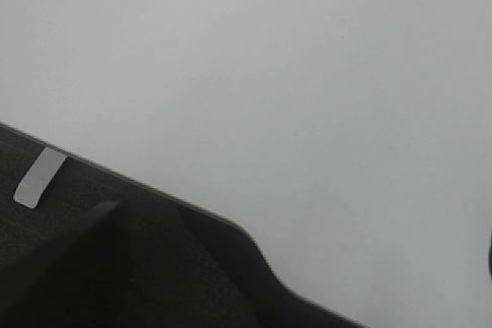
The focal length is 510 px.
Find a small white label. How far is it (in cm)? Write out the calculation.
Pixel: (41, 178)
Endpoints: (28, 170), (49, 183)
Apparent span = sqrt((49 - 28)^2 + (183 - 170)^2) = 25 px
Actual span ≈ 6.3 cm
Depth = focal length * actual span / apparent span = 510 * 6.3 / 25 = 128.5 cm
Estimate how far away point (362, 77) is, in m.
0.39
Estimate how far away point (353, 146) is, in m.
0.37
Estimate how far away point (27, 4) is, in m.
0.43
